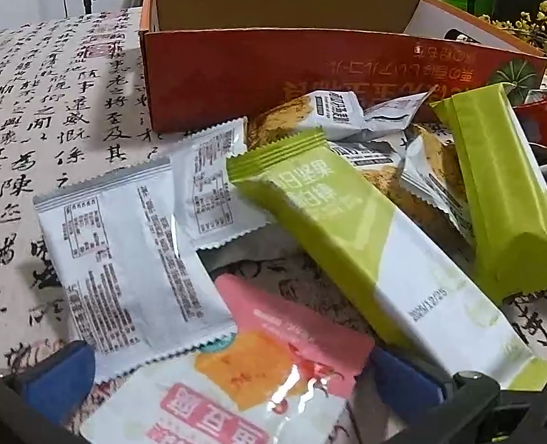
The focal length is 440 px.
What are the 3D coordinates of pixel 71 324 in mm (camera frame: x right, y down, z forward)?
(-80, 40, 158)

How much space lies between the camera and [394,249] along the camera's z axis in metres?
0.164

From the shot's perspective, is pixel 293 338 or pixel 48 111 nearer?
pixel 293 338

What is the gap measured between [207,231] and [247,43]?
0.139 metres

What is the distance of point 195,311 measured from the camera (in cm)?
15.1

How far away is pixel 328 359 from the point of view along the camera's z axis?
153 mm

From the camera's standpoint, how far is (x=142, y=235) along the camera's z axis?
16.8 centimetres

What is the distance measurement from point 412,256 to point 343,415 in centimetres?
6.5

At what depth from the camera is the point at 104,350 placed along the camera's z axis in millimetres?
143

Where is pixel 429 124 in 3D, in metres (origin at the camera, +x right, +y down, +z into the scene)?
(0.124, -0.078, 0.327)

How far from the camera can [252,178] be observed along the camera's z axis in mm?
179

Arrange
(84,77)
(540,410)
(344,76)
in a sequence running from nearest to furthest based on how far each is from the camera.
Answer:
(540,410)
(344,76)
(84,77)

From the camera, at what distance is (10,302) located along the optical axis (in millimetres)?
165

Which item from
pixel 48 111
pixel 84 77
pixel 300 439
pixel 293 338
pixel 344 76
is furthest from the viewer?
pixel 84 77

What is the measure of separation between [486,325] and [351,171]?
0.287ft

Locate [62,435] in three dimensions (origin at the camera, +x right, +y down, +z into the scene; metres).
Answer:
(-0.037, 0.038, 0.066)

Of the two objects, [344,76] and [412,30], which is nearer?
[344,76]

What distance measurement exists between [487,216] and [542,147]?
0.072 meters

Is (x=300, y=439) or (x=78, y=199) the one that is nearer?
(x=300, y=439)

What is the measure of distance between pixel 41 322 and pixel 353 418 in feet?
0.417

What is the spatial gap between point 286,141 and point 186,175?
0.051 metres

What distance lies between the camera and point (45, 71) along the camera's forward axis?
1.274 ft

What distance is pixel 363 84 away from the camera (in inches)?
11.48
